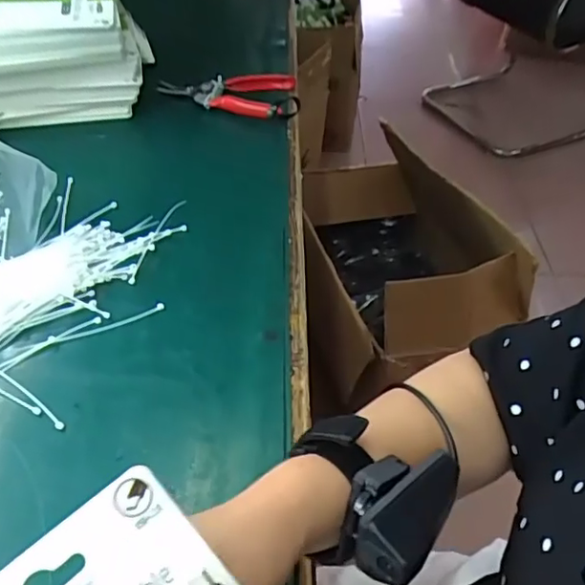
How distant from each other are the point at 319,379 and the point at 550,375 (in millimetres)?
800

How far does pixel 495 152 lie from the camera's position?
2.170m

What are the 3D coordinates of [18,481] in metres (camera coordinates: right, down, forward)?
(-0.168, 0.116, 0.357)

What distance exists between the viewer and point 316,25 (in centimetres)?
162.3

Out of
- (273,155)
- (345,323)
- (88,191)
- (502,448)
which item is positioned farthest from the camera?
(345,323)

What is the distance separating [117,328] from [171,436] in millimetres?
106

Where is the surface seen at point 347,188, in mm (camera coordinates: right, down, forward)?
(130, -245, 1379)

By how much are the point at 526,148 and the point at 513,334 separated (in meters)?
1.981

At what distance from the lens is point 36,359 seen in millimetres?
419

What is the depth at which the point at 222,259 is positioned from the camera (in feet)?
1.654

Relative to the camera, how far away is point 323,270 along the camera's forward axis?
110.9cm

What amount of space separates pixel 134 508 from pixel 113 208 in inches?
14.78

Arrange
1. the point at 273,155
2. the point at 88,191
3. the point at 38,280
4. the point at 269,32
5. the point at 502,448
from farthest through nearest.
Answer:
the point at 269,32, the point at 273,155, the point at 88,191, the point at 38,280, the point at 502,448

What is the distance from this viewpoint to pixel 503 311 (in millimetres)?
1033

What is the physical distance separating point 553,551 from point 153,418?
0.251 metres

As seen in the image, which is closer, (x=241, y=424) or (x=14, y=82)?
(x=241, y=424)

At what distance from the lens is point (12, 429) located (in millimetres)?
382

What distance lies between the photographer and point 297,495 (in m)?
0.276

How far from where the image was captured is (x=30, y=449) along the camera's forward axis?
37.4 cm

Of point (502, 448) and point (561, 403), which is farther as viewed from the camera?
point (502, 448)

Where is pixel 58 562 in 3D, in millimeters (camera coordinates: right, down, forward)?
(-80, 92, 199)

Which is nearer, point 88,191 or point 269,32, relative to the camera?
point 88,191

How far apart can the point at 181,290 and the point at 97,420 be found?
5.02 inches
